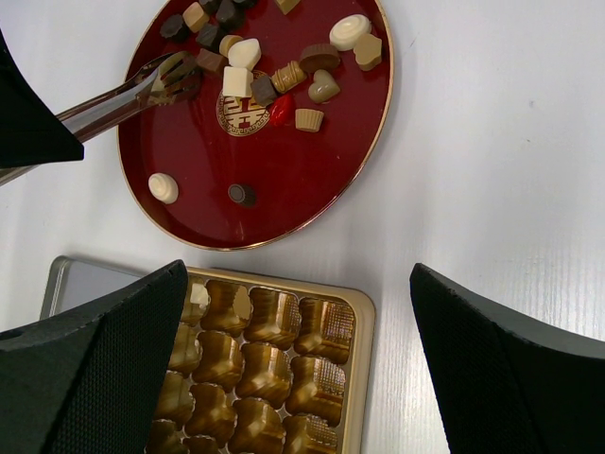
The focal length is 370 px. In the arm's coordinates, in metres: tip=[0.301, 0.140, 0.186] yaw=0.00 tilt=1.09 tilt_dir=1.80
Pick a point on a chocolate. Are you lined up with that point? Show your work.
Chocolate: at (175, 30)
Where the gripper would land if lowered straight down: (382, 280)
Gap right in the picture: about -0.210 m
Gap up in the picture: about 0.269 m
Picture right, in the arm's axes = (cos(yaw), sin(yaw)) = (cos(0.00), sin(0.00)) = (1.000, 0.000)
Picture up, in the arm's axes = (-sin(yaw), cos(yaw)) = (0.000, 1.000)
Move = gap right * picture right + gap up * picture up = -0.210 * (1.000, 0.000) + 0.269 * (0.000, 1.000) = (-0.210, 0.269) m
Target = tip + move = (0.301, 0.140) + (-0.210, 0.269) = (0.091, 0.409) m
Length of the move = sqrt((-0.210)^2 + 0.269^2) = 0.341 m
Lined up (within 0.02 m)? 0.341 >= 0.02, so no
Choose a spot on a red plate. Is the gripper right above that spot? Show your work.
Red plate: at (299, 170)
Where the gripper would land if lowered straight down: (382, 280)
Gap right in the picture: about -0.072 m
Gap up in the picture: about 0.100 m
Picture right, in the arm's axes = (cos(yaw), sin(yaw)) = (cos(0.00), sin(0.00)) = (1.000, 0.000)
Picture up, in the arm's axes = (-sin(yaw), cos(yaw)) = (0.000, 1.000)
Move = gap right * picture right + gap up * picture up = -0.072 * (1.000, 0.000) + 0.100 * (0.000, 1.000) = (-0.072, 0.100) m
Target = tip + move = (0.301, 0.140) + (-0.072, 0.100) = (0.229, 0.240) m
Length of the move = sqrt((-0.072)^2 + 0.100^2) = 0.123 m
Lined up (within 0.02 m)? 0.123 >= 0.02, so no
